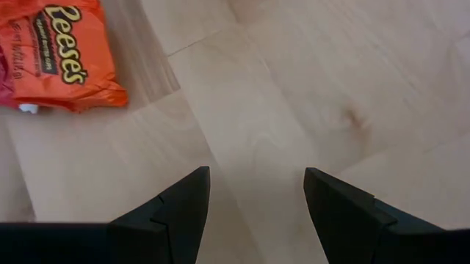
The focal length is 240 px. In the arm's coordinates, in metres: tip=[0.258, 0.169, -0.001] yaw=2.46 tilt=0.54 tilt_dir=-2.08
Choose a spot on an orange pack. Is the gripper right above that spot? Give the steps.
Orange pack: pixel (53, 29)
Going straight down, the gripper lands at: (260, 173)
Gap right in the image: about -0.101 m
Gap up in the image: about 0.070 m
Image right, in the arm's axes = (cos(yaw), sin(yaw)) = (cos(2.46), sin(2.46)) = (-0.777, 0.630)
Image up, in the arm's axes = (-sin(yaw), cos(yaw)) = (-0.630, -0.777)
Move = gap right * image right + gap up * image up = -0.101 * (-0.777, 0.630) + 0.070 * (-0.630, -0.777) = (0.034, -0.118) m
New position = tip + move = (0.258, 0.169) + (0.034, -0.118) = (0.292, 0.051) m
Length of the move = sqrt(0.034^2 + (-0.118)^2) = 0.123 m
Lined up (within 0.02 m)? 0.123 >= 0.02, so no
